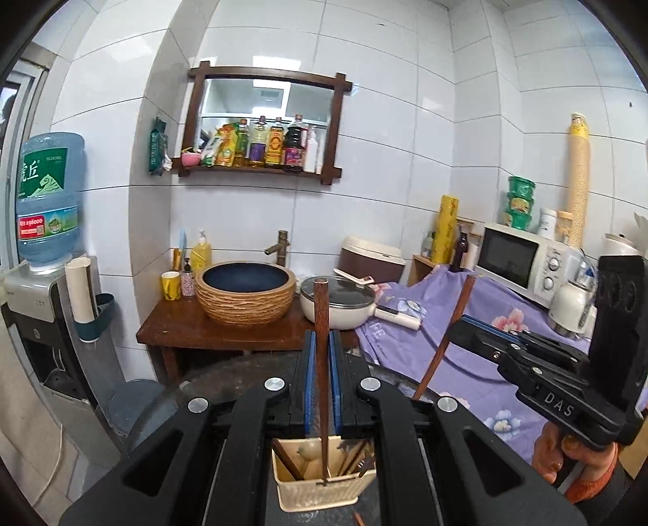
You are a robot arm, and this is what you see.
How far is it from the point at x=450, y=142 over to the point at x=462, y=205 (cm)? 40.9 cm.
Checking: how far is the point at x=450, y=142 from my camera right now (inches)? 47.6 in.
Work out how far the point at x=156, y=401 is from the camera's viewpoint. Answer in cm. 43.3 cm.
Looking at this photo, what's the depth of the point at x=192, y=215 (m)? 1.016 m.
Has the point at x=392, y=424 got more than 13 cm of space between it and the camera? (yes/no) No.
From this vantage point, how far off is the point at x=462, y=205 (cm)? 120.5 cm.
